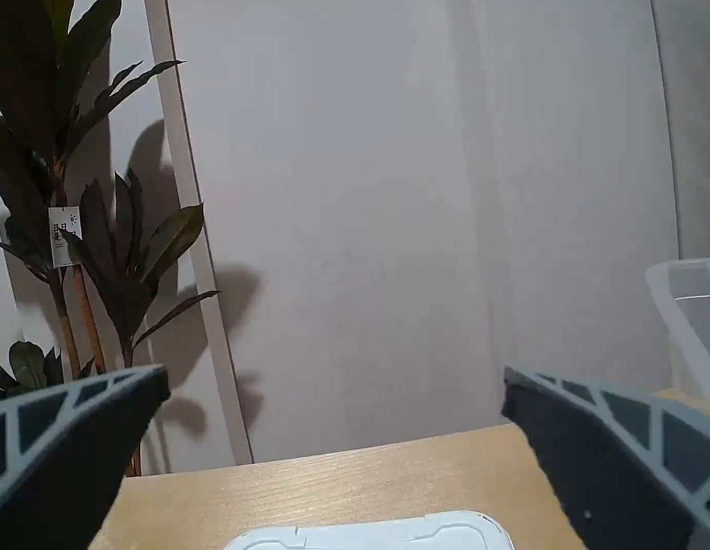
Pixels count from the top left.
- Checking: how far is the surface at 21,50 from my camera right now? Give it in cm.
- Around 83.8 cm
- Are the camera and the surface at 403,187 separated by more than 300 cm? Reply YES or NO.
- NO
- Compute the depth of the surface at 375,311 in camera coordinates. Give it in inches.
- Around 59.9 in
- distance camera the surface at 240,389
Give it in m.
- Around 1.544 m
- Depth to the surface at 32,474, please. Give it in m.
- Around 0.068 m
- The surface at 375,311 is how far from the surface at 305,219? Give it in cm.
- Around 34.6 cm
